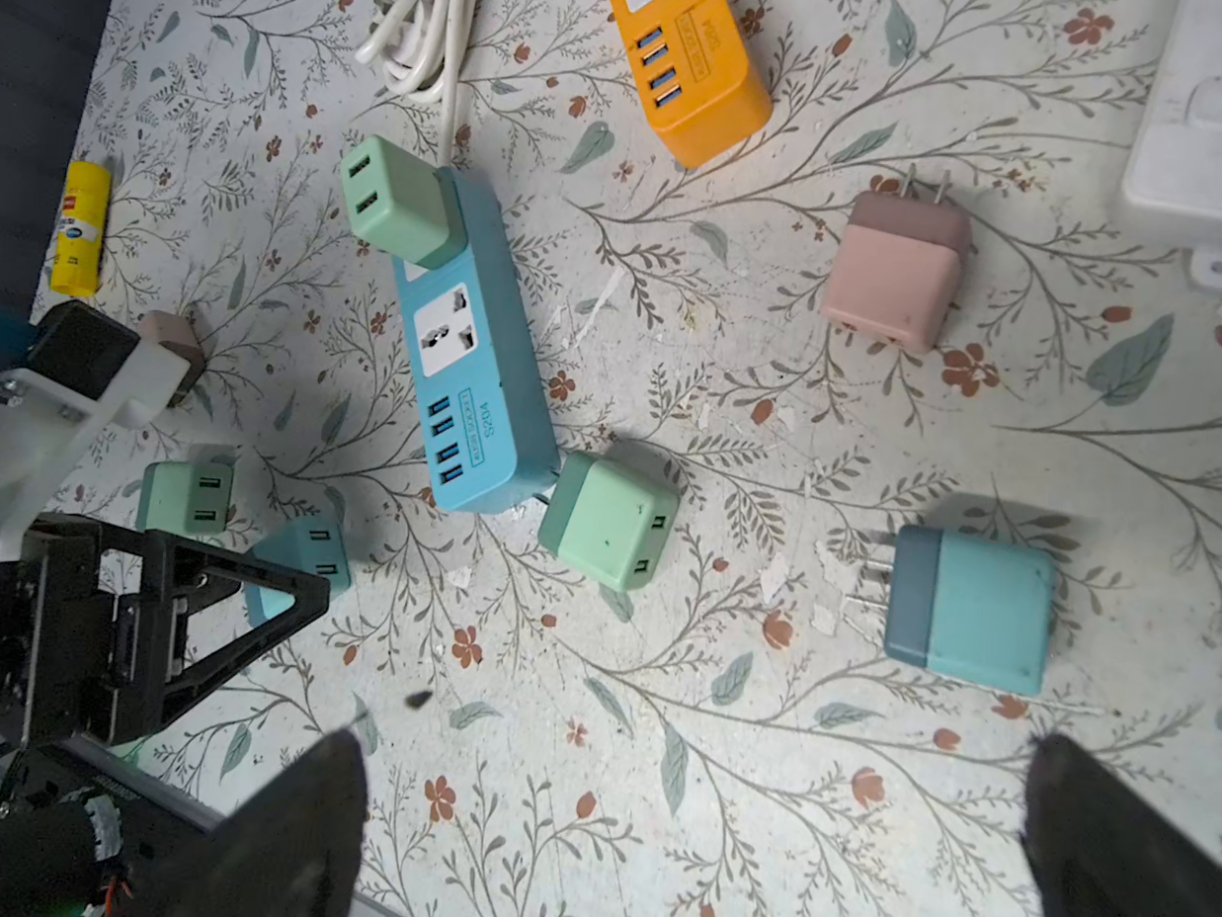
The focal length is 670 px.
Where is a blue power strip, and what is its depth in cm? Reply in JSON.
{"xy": [485, 423], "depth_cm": 29.4}
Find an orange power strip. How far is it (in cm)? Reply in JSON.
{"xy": [695, 77], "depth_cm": 27.8}
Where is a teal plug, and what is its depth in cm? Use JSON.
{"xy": [972, 592], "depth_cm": 20.4}
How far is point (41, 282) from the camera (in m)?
0.561
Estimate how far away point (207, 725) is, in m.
0.380
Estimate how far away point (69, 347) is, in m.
0.256
